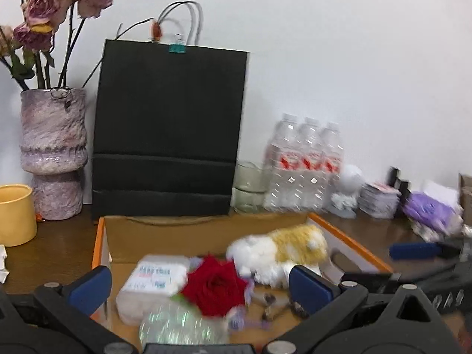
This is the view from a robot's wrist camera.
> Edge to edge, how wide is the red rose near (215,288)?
Probably around 4.8 cm.
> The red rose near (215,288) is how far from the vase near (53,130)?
Around 36.3 cm, point to point.
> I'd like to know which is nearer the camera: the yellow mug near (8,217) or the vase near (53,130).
The nearer one is the yellow mug.
